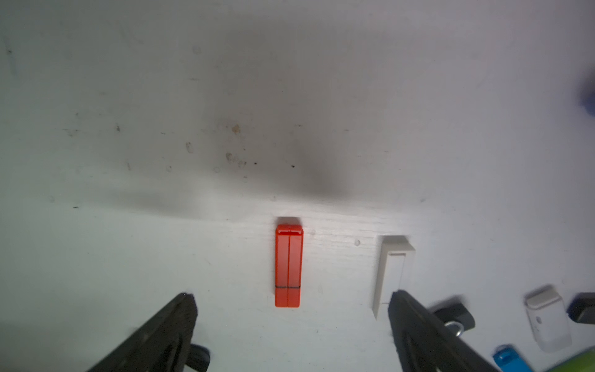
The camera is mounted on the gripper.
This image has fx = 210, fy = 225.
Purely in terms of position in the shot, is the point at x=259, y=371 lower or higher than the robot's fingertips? lower
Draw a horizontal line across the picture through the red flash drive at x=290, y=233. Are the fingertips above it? nope
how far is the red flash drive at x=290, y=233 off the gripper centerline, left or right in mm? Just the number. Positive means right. -3
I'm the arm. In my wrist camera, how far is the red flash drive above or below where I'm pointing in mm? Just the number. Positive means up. +7
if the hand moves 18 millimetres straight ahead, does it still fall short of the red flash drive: yep
